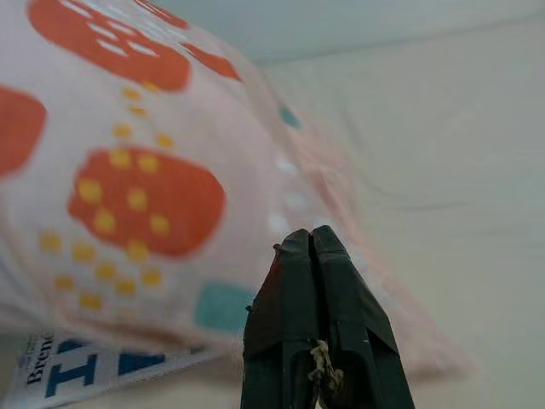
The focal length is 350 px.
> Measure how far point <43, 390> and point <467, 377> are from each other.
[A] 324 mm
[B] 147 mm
A
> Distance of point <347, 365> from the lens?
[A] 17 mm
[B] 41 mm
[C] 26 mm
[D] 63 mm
D
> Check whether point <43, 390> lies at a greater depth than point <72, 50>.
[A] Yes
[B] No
A
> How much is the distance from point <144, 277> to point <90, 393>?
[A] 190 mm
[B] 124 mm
A
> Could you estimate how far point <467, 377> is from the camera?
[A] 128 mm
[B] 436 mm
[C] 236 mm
C
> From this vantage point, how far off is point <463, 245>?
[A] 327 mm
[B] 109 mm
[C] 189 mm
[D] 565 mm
A
